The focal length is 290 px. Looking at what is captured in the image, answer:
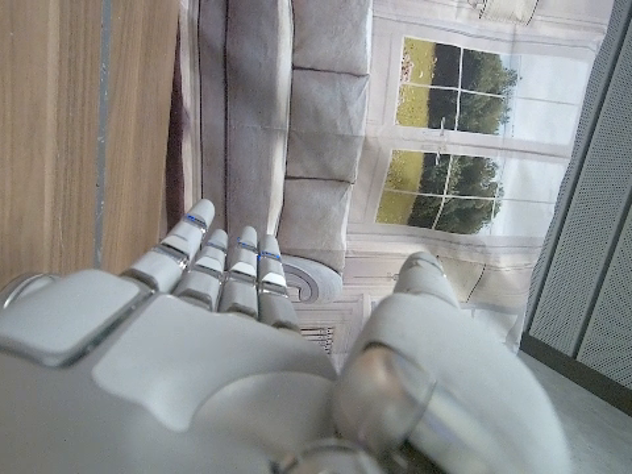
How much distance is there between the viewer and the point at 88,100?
0.857ft

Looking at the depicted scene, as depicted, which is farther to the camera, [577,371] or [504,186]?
[577,371]

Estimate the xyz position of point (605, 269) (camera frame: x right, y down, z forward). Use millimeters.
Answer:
(1089, 116, 1200)

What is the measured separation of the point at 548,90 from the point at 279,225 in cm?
60.6

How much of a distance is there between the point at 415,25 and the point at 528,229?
0.479 m

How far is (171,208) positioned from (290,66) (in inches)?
13.00

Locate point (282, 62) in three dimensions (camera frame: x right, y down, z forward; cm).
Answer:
(-6.3, -28.7, 52.8)

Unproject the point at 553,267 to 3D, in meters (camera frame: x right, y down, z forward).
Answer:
(1.022, 0.127, 1.352)

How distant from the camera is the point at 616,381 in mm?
1125

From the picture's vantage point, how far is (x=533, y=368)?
1298 mm

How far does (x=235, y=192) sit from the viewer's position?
22.88 inches

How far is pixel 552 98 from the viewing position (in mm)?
651

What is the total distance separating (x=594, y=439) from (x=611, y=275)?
1.898 ft

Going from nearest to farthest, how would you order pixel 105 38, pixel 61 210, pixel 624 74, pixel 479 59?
pixel 61 210 < pixel 105 38 < pixel 479 59 < pixel 624 74

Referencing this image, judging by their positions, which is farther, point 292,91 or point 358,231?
point 358,231

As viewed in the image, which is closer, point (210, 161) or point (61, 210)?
point (61, 210)

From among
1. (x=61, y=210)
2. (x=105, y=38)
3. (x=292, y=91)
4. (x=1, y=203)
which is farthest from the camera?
(x=292, y=91)

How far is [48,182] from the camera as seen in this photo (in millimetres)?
218

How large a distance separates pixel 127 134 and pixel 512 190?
2.397 ft

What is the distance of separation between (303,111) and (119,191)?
347 millimetres

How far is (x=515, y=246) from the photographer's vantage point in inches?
27.97

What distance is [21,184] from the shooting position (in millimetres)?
192

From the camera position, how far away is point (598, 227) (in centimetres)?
123.6
